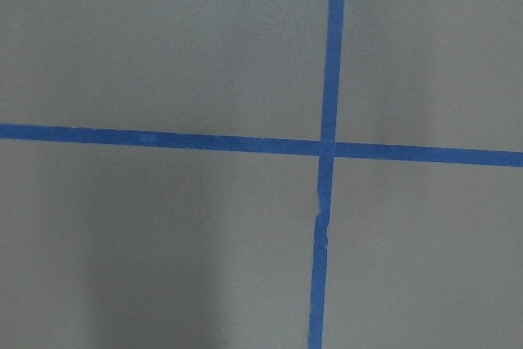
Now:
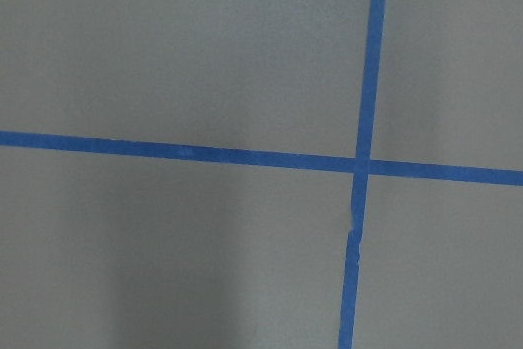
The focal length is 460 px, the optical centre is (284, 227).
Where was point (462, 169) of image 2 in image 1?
[429, 149]
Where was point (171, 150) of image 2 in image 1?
[134, 137]
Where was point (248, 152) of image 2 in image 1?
[211, 137]
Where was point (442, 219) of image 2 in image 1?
[410, 200]
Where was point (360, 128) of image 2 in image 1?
[324, 110]
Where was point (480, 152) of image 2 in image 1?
[446, 132]
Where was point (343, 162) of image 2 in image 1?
[308, 145]
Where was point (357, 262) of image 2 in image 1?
[325, 246]
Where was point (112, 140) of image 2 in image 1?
[74, 129]
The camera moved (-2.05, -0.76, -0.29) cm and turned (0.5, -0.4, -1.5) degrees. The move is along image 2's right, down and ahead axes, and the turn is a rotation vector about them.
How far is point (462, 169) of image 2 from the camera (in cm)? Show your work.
Same point in image 1: (429, 149)
Lens distortion: small
Corrected for the turn = (429, 149) rotated by (-0.5, 0.4, 1.5) degrees = (434, 157)
Shift in x = 434 - 462 = -28 px
Pixels from centre = 434 - 284 = 150 px
Depth = (focal length * move right - pixels from centre * move ahead) / shift = (460 * (-2.05) - 150 * (-0.29)) / (-28) = (-943 - (-43.5)) / (-28) = -899.5 / (-28) = 32.1 cm
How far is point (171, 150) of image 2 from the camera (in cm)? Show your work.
Same point in image 1: (134, 137)
Lens distortion: small
Corrected for the turn = (134, 137) rotated by (-0.5, 0.4, 1.5) degrees = (140, 138)
Shift in x = 140 - 171 = -31 px
Pixels from centre = 140 - 284 = -144 px
Depth = (focal length * move right - pixels from centre * move ahead) / shift = (460 * (-2.05) - (-144) * (-0.29)) / (-31) = (-943 - 41.76) / (-31) = -984.76 / (-31) = 31.8 cm
